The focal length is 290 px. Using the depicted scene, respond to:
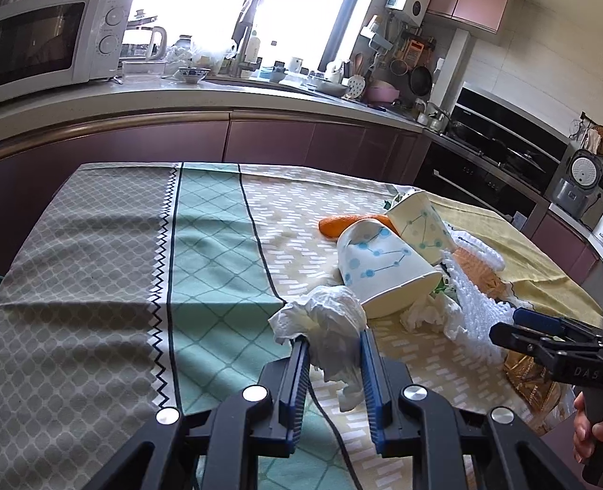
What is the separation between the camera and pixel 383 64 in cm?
178.6

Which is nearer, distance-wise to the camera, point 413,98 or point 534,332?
point 534,332

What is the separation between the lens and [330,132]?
0.99 metres

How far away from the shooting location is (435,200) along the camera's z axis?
0.57 meters

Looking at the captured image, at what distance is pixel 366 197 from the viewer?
467mm

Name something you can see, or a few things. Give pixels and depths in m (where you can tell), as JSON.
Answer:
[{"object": "crumpled white tissue", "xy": [325, 319], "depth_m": 0.113}, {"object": "microwave", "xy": [42, 46]}, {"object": "orange peel", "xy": [339, 225]}, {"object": "patterned tablecloth", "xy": [94, 267], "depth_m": 0.196}]

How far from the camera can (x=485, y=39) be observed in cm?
149.0

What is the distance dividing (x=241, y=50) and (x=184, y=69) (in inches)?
20.99

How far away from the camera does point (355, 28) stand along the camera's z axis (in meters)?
1.49

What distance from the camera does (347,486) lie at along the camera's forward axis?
0.378ft

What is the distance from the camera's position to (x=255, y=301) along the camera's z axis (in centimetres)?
20.7

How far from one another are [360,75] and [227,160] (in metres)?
1.41

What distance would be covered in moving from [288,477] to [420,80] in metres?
2.44

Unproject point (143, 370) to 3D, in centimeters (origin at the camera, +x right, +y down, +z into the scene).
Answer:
(-9.8, 7.2, 14.5)

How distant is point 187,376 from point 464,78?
2.48 meters

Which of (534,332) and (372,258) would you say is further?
(372,258)

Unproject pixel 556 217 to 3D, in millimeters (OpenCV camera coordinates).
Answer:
(1426, -189, 1176)
